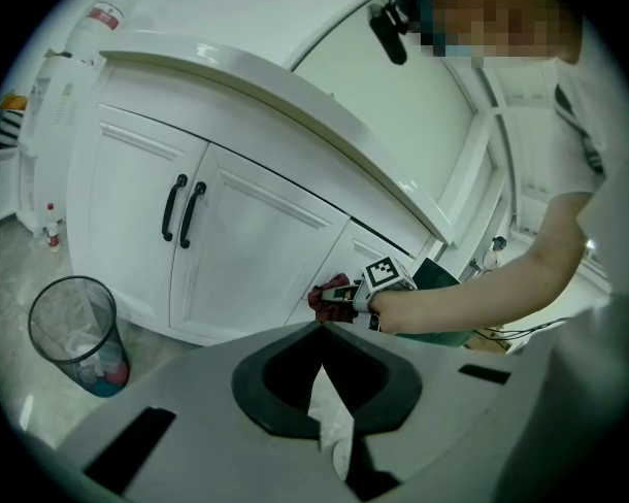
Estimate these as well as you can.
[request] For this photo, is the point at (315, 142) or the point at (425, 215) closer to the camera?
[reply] The point at (315, 142).
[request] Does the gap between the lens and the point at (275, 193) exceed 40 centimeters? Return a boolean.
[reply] False
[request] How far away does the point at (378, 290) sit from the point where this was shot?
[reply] About 26.0 centimeters.
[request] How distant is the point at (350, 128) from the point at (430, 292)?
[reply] About 29.2 centimeters.
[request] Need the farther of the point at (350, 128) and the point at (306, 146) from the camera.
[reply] The point at (306, 146).
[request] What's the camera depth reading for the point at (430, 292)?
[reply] About 21.9 centimeters.
